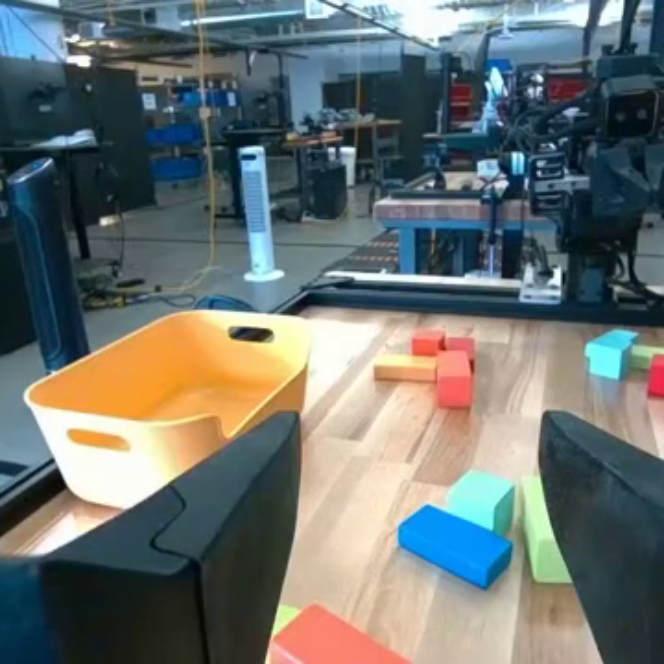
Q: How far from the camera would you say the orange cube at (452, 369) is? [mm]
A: 534 millimeters.
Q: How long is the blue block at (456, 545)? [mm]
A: 61 millimeters.
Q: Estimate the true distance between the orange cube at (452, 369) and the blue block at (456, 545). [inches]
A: 8.5 inches.
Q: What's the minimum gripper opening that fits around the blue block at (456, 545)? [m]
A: 0.030 meters.
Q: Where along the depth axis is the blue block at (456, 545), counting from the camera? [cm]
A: 33.8 centimeters.
